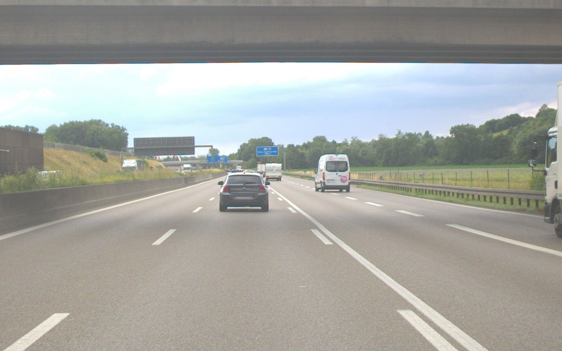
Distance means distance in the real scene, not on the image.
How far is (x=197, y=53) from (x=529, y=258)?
1780cm

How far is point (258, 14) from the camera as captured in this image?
31550 mm

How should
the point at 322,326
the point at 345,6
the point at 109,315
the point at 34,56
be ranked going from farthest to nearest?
the point at 34,56 → the point at 345,6 → the point at 109,315 → the point at 322,326

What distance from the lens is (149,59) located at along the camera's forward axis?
3795 cm

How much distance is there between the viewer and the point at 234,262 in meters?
19.5

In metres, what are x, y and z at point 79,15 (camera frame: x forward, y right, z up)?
(30.69, -5.12, 4.05)

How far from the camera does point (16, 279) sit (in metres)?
16.7

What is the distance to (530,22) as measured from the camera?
3326 cm

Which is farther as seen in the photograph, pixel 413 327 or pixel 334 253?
pixel 334 253

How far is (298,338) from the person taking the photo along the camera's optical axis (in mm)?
10708

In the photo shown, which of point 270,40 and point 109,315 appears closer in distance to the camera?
point 109,315

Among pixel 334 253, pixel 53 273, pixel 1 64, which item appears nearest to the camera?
pixel 53 273

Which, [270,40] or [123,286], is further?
[270,40]

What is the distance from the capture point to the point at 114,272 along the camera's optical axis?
57.8 feet

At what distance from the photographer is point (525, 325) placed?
1173 centimetres

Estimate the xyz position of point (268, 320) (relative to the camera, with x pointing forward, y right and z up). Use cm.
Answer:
(1194, -13, -143)

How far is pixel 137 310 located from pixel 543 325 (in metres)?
4.23

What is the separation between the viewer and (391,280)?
16434 millimetres

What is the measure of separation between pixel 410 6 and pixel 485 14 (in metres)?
2.64

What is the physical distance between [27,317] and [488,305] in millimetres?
5034

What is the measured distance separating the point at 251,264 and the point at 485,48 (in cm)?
1812

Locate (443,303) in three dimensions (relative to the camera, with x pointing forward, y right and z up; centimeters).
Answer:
(1352, 181, -143)

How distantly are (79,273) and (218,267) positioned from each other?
7.39ft
